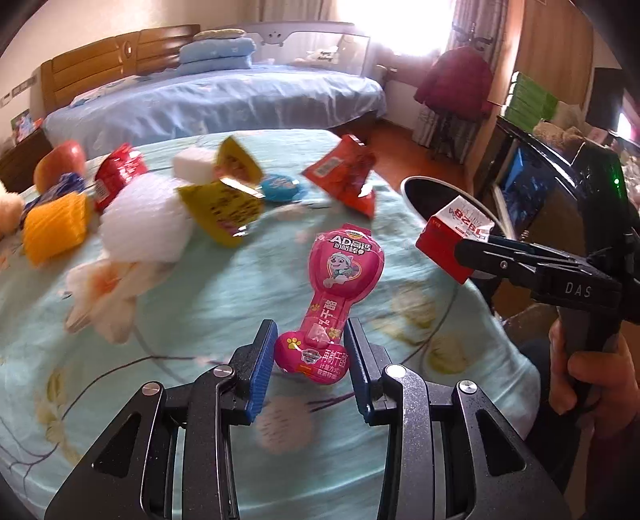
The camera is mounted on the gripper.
Question: depth of point [434, 108]
Use cm.
Answer: 165.7 cm

Question: Depth-wise, point [348, 367] or point [311, 61]: which comes first?
Answer: point [348, 367]

Question: which one is more distant point [239, 97] or point [367, 367]
Answer: point [239, 97]

Question: How far is point [219, 147] away from point [311, 61], in cm?
Answer: 200.6 cm

